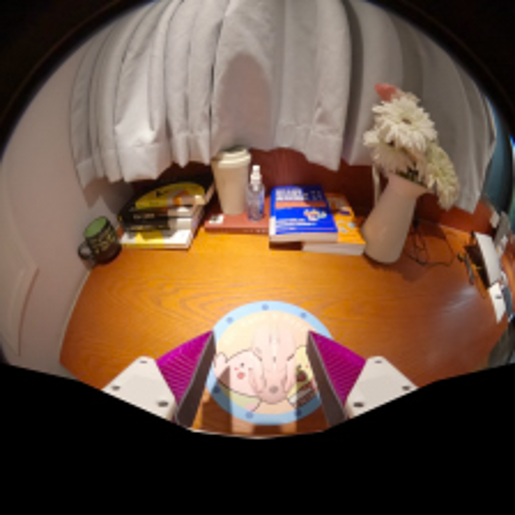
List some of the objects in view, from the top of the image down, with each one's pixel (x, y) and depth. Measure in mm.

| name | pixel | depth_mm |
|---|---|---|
| white flower | [387, 157] | 257 |
| clear spray bottle | [256, 187] | 415 |
| yellow book | [196, 189] | 457 |
| blue book | [297, 212] | 458 |
| red book | [214, 221] | 482 |
| white flower vase | [385, 231] | 375 |
| yellow book | [164, 237] | 443 |
| yellow book | [350, 240] | 419 |
| dark green mug | [102, 244] | 378 |
| black cable | [421, 256] | 430 |
| round cartoon placemat | [300, 403] | 234 |

